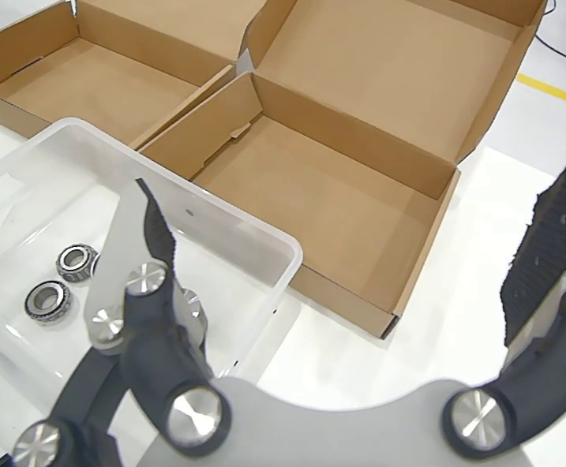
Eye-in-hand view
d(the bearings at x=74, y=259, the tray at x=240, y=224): 19.5 centimeters
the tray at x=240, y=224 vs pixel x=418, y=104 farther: pixel x=418, y=104
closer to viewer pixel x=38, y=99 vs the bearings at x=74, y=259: the bearings at x=74, y=259
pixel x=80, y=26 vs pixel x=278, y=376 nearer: pixel x=278, y=376
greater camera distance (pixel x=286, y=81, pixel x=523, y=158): pixel x=523, y=158
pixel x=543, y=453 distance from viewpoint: 32.1 centimeters
